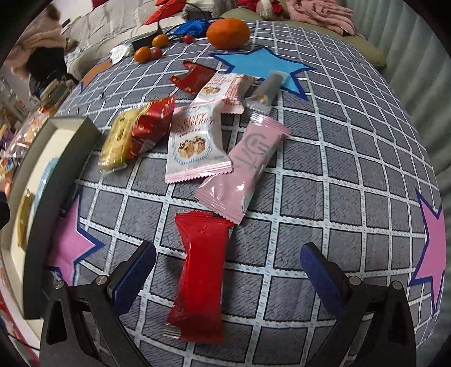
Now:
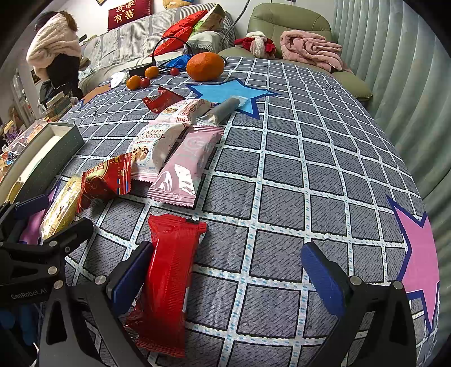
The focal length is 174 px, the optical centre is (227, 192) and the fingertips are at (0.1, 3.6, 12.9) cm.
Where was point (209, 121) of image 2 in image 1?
[260, 103]
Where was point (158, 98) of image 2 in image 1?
[189, 76]
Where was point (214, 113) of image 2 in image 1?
[264, 93]
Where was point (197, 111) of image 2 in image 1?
[242, 89]
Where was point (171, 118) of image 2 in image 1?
[216, 99]
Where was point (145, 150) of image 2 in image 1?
[199, 141]
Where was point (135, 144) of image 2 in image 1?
[179, 138]
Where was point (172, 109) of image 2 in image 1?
[212, 88]
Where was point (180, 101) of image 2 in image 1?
[216, 77]
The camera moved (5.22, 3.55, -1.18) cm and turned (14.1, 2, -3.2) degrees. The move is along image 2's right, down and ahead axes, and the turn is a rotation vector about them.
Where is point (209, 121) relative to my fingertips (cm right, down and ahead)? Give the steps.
In image 1: (260, 103)
Lens distortion: too large to triangulate
Estimated depth ≈ 18.4 cm
Right of the camera ≈ -2.1 cm
Down from the camera ≈ -8.0 cm
Offset = (right, down, depth) - fingertips = (-2.1, -8.0, 18.4) - (0.1, 3.6, 12.9) = (-2.2, -11.6, 5.5) cm
Would the fingertips close on that exact spot? no
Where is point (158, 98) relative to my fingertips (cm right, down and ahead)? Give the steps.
In image 1: (189, 76)
Lens distortion: too large to triangulate
Estimated depth ≈ 19.5 cm
Right of the camera ≈ -9.2 cm
Down from the camera ≈ -12.6 cm
Offset = (right, down, depth) - fingertips = (-9.2, -12.6, 19.5) - (0.1, 3.6, 12.9) = (-9.3, -16.2, 6.6) cm
Would the fingertips close on that exact spot? no
